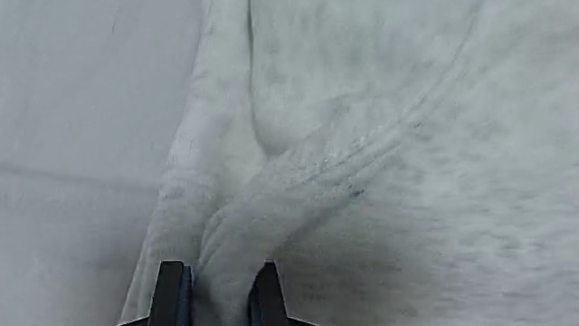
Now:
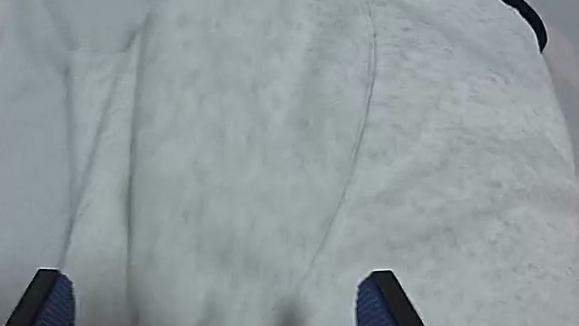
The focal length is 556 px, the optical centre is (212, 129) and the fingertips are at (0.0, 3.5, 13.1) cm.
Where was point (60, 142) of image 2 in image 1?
out of view
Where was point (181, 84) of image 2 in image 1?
out of view
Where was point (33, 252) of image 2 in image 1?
[160, 102]
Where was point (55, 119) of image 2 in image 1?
out of view
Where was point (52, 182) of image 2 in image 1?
[178, 36]
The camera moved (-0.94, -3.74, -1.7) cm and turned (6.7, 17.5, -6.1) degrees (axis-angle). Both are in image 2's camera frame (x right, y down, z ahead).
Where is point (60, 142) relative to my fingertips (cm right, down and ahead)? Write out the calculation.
In image 1: out of view, so can't triangulate
Depth by eye ≈ 23.2 cm
Right of the camera ≈ -6.5 cm
Down from the camera ≈ 0.6 cm
Offset = (right, down, depth) − fingertips = (-6.5, 0.6, 23.2) − (0.0, 3.5, 13.1) = (-6.5, -2.9, 10.1) cm
If I closed now, would that point be between the fingertips? no
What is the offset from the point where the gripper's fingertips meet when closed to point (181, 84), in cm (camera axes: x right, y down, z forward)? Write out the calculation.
In image 1: out of view, so can't triangulate
Depth by eye ≈ 20.7 cm
Right of the camera = (x − centre x) × depth ÷ focal length = (181 − 212) × 20.7 ÷ 556 = -1.2 cm
Down from the camera = (y − centre y) × depth ÷ focal length = (84 − 129) × 20.7 ÷ 556 = -1.7 cm
Offset = (right, down, depth) − fingertips = (-1.2, -1.7, 20.7) − (0.0, 3.5, 13.1) = (-1.2, -5.2, 7.6) cm
If I closed now, would that point be between the fingertips? no
